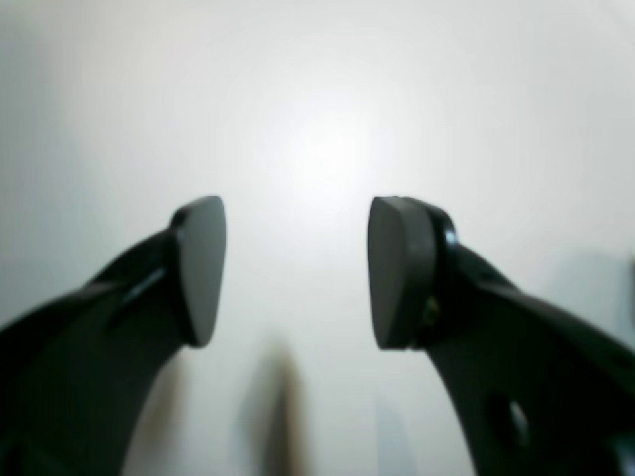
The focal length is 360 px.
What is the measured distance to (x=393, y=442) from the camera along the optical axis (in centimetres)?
19.1

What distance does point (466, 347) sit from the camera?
0.264 feet

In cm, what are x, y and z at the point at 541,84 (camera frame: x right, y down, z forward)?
(16.0, -11.0, 26.4)

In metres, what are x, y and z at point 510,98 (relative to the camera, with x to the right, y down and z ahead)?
(0.135, -0.097, 0.258)

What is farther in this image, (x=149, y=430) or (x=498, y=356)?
(x=149, y=430)

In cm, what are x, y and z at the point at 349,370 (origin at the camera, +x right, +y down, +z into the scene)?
(1.7, 7.3, 19.7)

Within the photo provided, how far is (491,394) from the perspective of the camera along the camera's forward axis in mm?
74

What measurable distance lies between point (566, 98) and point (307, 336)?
0.814 feet

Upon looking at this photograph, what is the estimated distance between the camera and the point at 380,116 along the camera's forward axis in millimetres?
242

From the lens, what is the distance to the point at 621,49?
0.925ft

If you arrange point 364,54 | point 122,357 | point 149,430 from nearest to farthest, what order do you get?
point 122,357
point 149,430
point 364,54

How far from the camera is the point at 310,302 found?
0.205 meters

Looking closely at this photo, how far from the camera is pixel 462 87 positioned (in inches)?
10.05

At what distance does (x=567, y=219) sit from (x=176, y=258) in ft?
0.825

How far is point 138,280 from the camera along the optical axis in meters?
0.073

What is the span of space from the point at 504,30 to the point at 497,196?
0.438ft

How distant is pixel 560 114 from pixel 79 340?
1.017ft

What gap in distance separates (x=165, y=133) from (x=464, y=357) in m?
0.210

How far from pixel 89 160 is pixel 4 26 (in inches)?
4.57

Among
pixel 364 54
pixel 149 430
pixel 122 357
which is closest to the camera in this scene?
pixel 122 357

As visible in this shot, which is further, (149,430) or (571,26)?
(571,26)

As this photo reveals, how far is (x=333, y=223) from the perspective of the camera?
0.718 feet

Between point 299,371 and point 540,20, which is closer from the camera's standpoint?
point 299,371
